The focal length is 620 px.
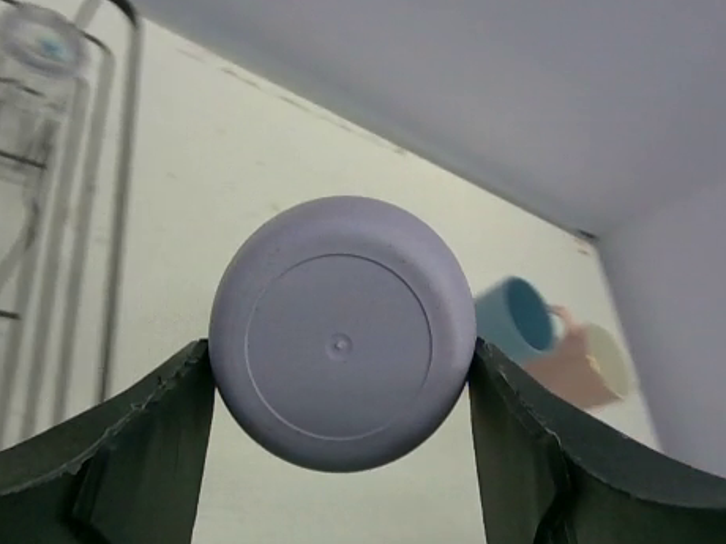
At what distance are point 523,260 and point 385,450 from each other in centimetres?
72.9

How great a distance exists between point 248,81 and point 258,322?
0.537 meters

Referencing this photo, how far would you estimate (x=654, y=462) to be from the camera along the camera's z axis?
8.7cm

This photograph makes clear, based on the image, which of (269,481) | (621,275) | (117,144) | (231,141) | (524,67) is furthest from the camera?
(621,275)

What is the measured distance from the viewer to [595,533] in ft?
0.260

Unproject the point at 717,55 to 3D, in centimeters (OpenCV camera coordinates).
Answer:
(41.9, -25.5, 71.6)

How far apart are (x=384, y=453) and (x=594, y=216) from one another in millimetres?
970

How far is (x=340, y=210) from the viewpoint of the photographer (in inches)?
5.04

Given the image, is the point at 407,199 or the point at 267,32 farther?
the point at 407,199

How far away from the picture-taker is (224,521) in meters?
0.402

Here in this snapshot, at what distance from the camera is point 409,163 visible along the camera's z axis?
74.4 cm

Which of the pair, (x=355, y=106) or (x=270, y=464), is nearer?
(x=270, y=464)

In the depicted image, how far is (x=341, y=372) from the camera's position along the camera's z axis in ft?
0.414

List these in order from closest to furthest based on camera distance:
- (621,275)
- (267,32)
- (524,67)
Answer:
(267,32) < (524,67) < (621,275)

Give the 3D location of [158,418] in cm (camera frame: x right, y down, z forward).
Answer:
(-3.7, 2.7, 11.3)

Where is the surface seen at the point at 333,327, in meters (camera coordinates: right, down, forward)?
(-0.006, 0.011, 0.125)

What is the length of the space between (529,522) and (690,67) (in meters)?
0.779

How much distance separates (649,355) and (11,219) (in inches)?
34.94

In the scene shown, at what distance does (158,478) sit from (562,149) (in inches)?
32.33

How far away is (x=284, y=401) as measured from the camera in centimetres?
12.7

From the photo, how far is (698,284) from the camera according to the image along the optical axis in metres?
0.926

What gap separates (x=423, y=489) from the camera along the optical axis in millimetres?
527

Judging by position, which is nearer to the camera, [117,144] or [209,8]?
[117,144]
